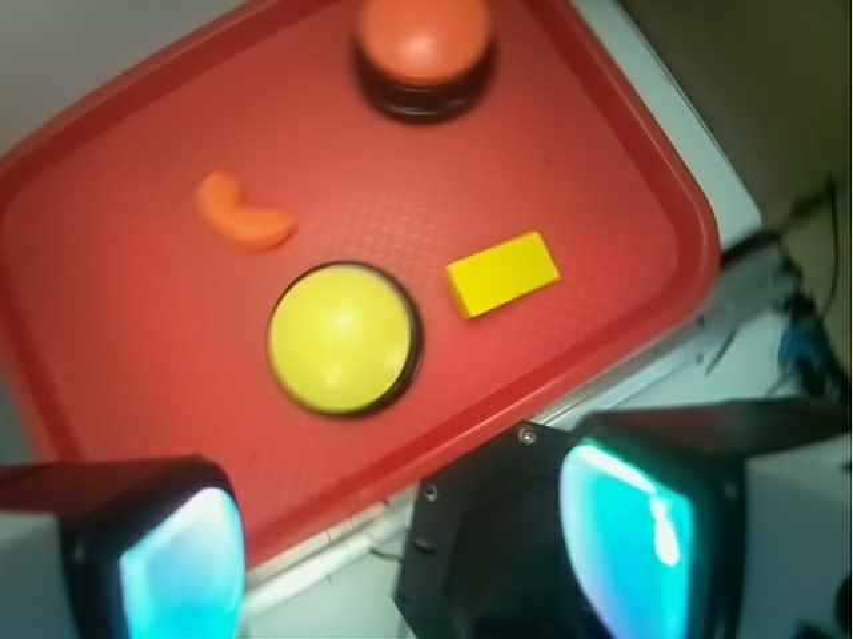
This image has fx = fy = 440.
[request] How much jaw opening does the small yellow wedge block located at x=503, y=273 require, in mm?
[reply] I'd put it at 32mm.
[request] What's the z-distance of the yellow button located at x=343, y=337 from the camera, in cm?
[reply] Maybe 22.5cm.
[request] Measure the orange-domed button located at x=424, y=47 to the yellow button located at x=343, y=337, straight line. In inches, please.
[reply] I get 6.6in.
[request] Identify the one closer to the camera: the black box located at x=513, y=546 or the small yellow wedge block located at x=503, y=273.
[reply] Looks like the black box.
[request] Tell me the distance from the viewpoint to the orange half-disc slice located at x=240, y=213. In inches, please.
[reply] About 10.3in.
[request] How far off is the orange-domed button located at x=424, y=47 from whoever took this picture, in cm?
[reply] Its depth is about 23.7cm.
